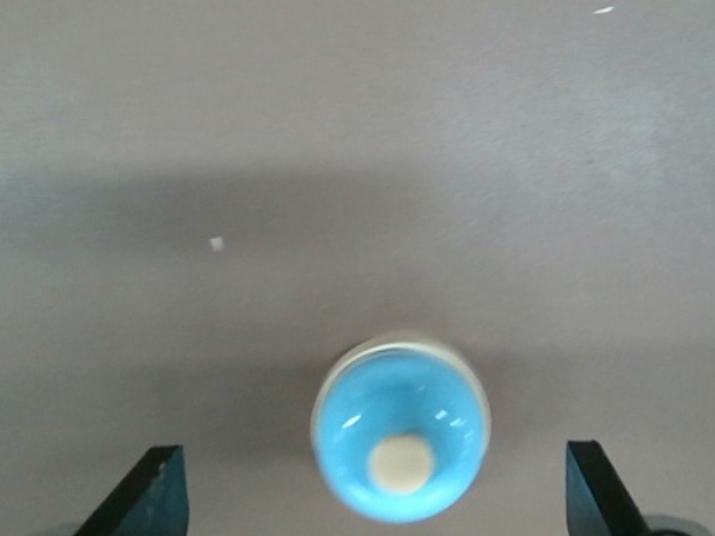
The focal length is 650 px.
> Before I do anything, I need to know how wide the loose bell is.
About 6.0 cm.
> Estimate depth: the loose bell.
About 20.5 cm.
